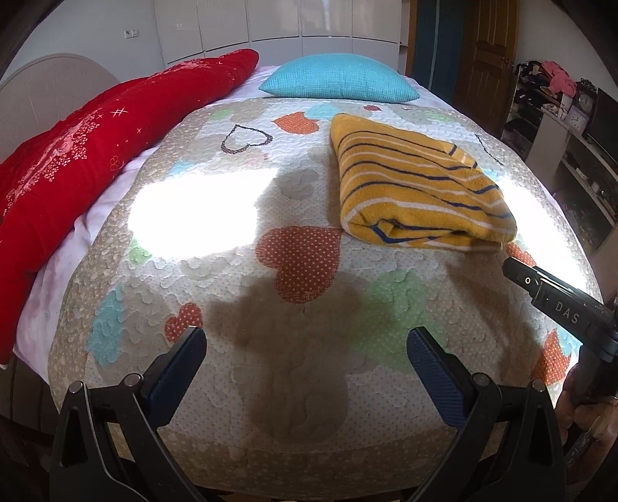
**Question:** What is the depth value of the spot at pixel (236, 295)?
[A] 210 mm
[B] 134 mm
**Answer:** A

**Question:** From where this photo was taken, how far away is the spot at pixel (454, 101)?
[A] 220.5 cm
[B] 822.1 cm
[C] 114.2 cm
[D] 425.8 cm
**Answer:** A

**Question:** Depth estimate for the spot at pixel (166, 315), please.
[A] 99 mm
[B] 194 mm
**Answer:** B

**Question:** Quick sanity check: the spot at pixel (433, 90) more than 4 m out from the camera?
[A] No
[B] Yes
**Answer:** A

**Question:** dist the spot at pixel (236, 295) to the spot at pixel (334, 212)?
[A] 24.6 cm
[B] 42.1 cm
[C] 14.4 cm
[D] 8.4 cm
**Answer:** C

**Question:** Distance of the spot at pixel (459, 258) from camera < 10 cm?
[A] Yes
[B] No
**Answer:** B

